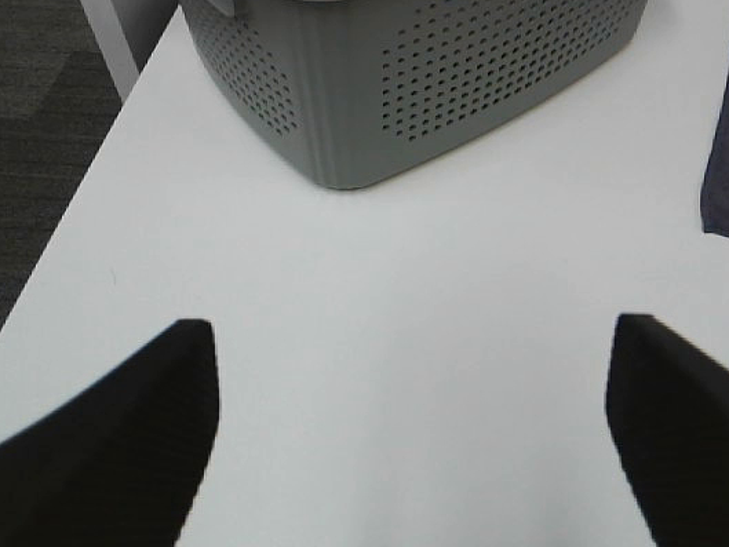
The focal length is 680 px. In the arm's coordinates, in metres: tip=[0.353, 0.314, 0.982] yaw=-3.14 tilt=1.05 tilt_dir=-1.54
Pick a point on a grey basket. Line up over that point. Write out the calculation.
Grey basket: pixel (427, 64)
Going straight down, the gripper lands: below the picture
Error right in the picture ≈ 0.008 m
Error up in the picture ≈ 0.272 m
Picture right, in the arm's axes = (cos(yaw), sin(yaw)) = (cos(-3.14), sin(-3.14)) = (-1.000, -0.002)
Picture up, in the arm's axes = (-sin(yaw), cos(yaw)) = (0.002, -1.000)
Move = error right * picture right + error up * picture up = 0.008 * (-1.000, -0.002) + 0.272 * (0.002, -1.000) = (-0.007, -0.272) m
New position = tip + move = (0.353, 0.314) + (-0.007, -0.272) = (0.346, 0.042) m
Distance to move = sqrt((-0.007)^2 + (-0.272)^2) = 0.272 m
Lined up before the move (within 0.02 m)? 0.272 >= 0.02, so no
